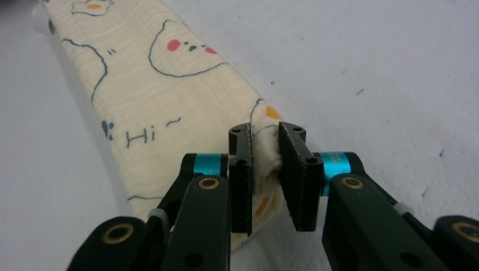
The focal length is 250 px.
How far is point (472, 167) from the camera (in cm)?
9.3
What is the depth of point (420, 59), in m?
0.120
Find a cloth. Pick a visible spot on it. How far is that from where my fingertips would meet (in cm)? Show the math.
Where the fingertips would meet: at (258, 149), depth ≈ 11.2 cm
Cloth: at (170, 96), depth ≈ 13.1 cm
Ahead = object depth - fingertip depth = 13.1 - 11.2 = 1.9 cm
Right of the fingertips ≈ -4.6 cm
Down from the fingertips ≈ -2.7 cm
Distance = √(ahead² + right² + down²) = √(1.9² + (-4.6)² + (-2.7)²) = 5.7 cm
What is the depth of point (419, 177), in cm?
9.6
